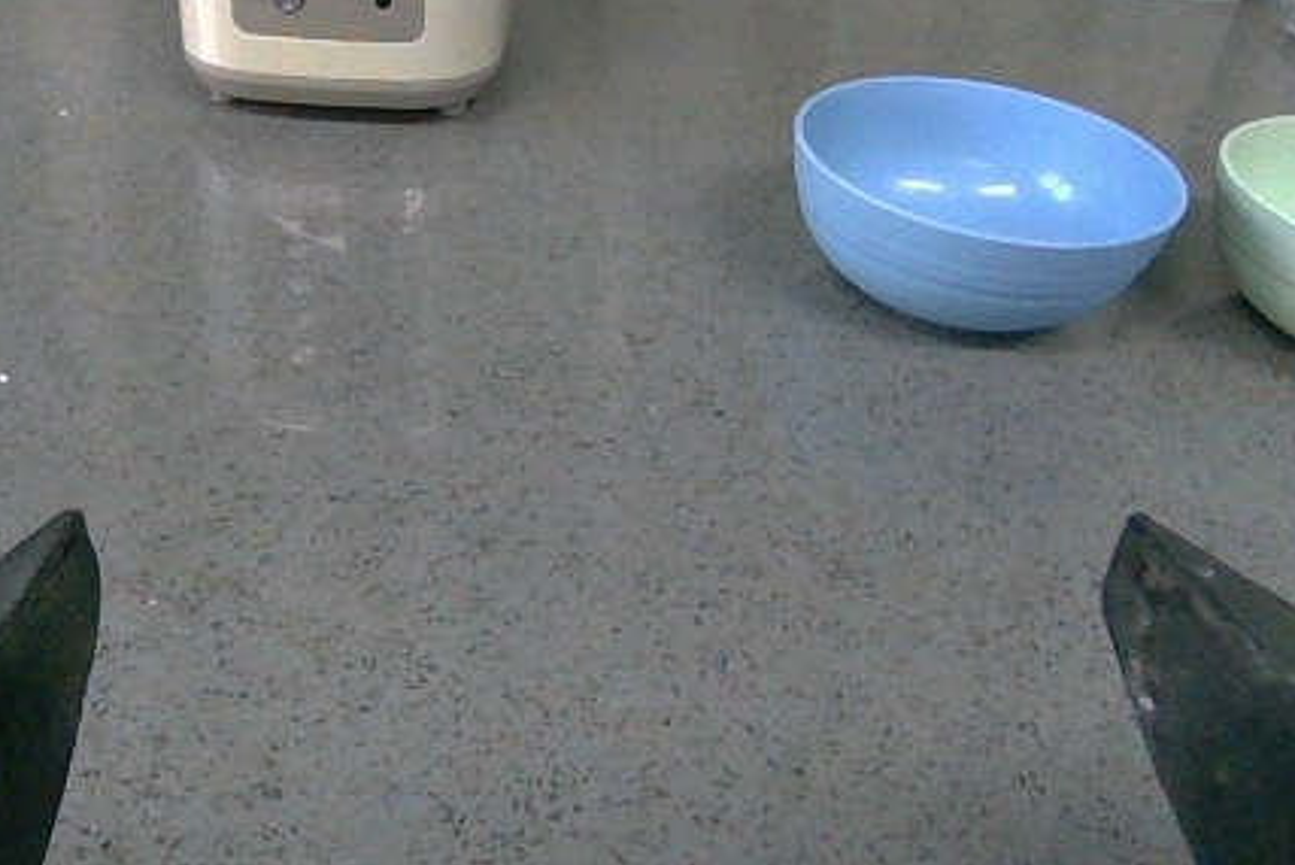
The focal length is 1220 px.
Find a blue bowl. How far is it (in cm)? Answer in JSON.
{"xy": [984, 207], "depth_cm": 47.5}
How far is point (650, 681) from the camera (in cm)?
29.1
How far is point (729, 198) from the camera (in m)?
0.507
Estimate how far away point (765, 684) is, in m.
0.292
